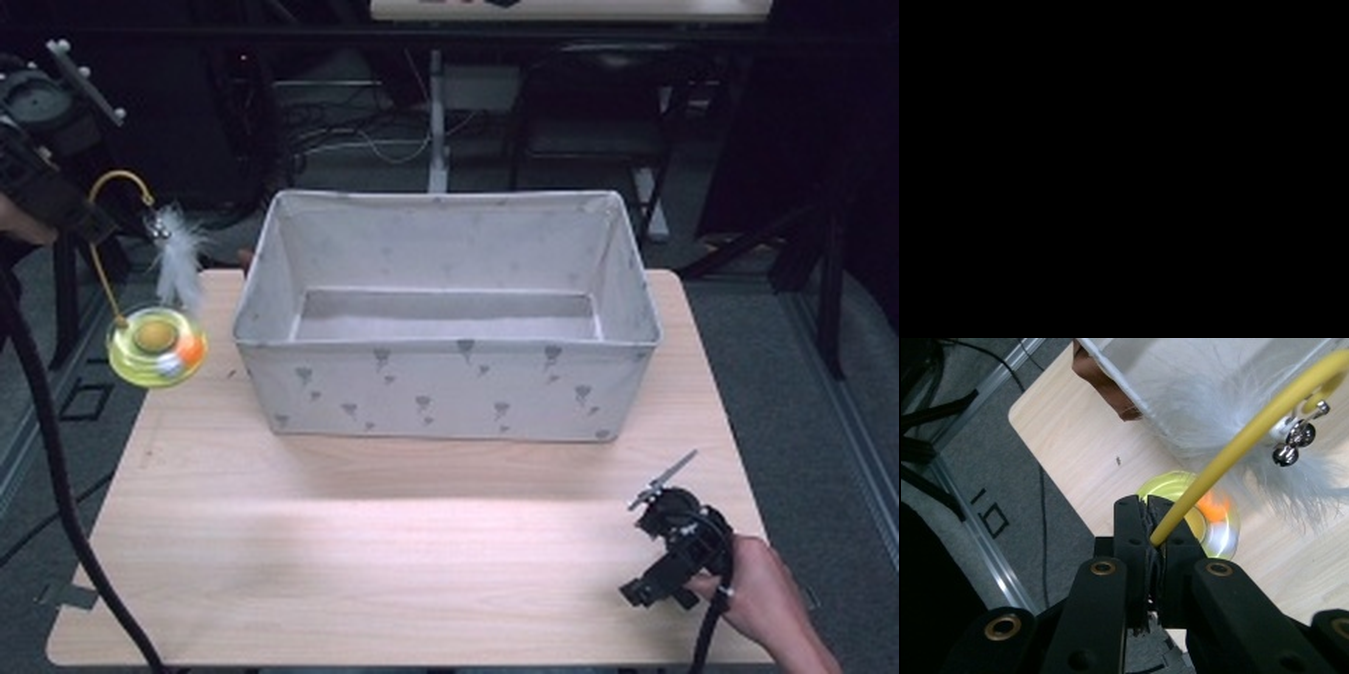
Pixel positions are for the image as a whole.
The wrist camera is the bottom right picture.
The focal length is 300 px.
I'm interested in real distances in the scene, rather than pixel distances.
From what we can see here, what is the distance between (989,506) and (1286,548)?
1213 millimetres

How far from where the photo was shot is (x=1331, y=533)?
1.371ft

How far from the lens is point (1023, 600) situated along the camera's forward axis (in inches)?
49.94

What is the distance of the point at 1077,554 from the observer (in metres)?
1.204

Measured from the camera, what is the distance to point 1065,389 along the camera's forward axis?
532 millimetres

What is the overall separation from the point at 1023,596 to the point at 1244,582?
1.334 metres

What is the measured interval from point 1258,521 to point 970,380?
1.421 m

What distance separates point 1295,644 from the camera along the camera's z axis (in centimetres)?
5.2

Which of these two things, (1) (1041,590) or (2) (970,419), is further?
(2) (970,419)

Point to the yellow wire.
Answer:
[1241, 443]

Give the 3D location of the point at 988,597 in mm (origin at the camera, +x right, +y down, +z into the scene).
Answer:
(-600, 403, 1313)

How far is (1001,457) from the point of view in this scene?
1308mm

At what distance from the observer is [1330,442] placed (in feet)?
1.376

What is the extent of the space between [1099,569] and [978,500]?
1419 millimetres

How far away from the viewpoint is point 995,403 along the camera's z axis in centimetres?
132.2

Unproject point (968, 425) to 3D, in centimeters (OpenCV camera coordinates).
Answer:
(-71.3, -36.8, 136.2)

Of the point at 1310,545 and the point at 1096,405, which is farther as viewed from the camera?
the point at 1096,405

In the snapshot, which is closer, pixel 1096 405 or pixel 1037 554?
pixel 1096 405
